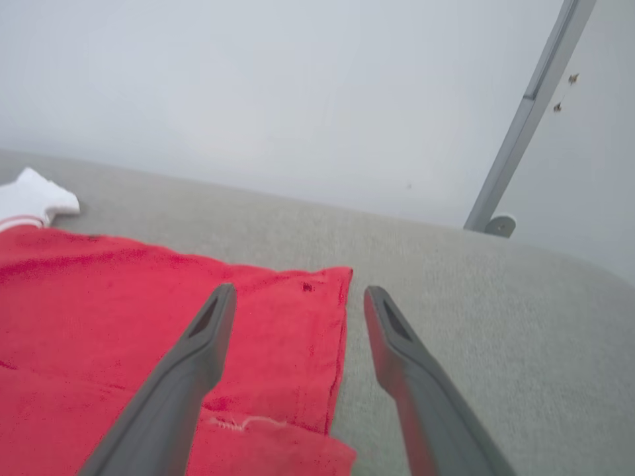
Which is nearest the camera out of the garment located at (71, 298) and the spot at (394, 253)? It looks like the garment located at (71, 298) is nearer.
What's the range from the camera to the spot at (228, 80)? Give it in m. Somewhere near 0.461 meters.
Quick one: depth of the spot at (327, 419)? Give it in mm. Roughly 183 millimeters.
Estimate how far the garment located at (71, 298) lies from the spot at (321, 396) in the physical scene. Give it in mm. Looks like 194 millimeters.
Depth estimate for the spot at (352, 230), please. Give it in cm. 34.0 centimeters.
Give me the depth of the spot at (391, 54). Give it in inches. Roughly 16.0 inches.
